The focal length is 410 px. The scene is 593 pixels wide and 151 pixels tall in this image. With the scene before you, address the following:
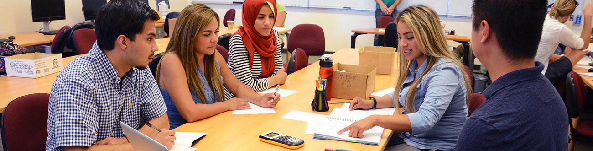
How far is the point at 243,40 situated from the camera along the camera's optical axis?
2.63 m

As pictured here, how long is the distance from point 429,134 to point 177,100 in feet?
3.88

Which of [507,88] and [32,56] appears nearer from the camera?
[507,88]

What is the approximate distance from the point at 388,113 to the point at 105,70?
1294 millimetres

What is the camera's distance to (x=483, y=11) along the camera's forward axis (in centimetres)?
95

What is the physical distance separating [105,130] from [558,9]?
4065 mm

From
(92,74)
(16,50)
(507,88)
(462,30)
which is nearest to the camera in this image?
(507,88)

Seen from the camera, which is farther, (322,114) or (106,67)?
(322,114)

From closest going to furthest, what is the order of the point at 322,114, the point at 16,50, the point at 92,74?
the point at 92,74
the point at 322,114
the point at 16,50

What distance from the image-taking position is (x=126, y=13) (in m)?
1.44

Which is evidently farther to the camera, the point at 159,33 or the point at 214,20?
the point at 159,33

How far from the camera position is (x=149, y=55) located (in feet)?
5.05

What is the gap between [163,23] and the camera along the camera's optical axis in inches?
260

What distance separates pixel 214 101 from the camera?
2.26m

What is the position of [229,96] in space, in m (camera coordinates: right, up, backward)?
(-0.40, -0.12, -2.41)

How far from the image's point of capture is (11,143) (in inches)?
59.7

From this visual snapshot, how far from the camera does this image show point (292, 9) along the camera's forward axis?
775 centimetres

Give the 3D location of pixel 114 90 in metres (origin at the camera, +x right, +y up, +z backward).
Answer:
(-0.69, -0.06, -1.53)

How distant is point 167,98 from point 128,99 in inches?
17.3

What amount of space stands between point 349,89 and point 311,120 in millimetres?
479

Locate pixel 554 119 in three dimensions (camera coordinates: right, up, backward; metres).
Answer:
(0.58, -0.10, -0.91)

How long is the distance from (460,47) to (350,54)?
2.63 m

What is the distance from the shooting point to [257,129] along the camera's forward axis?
5.74ft
